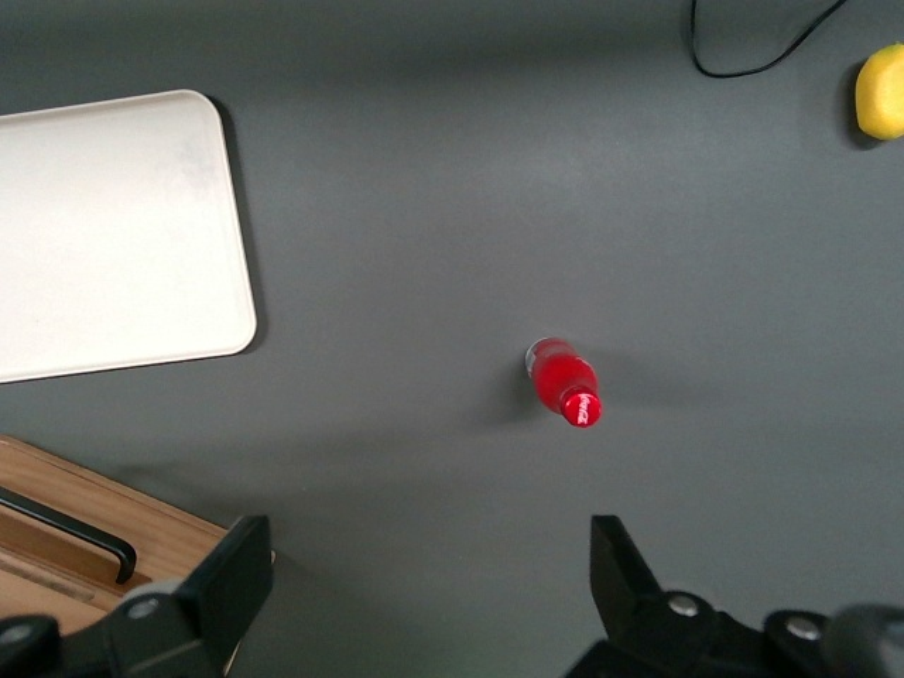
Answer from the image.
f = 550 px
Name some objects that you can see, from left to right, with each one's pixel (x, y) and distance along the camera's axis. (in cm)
1. white tray: [120, 236], 56.7 cm
2. red bottle: [565, 383], 42.6 cm

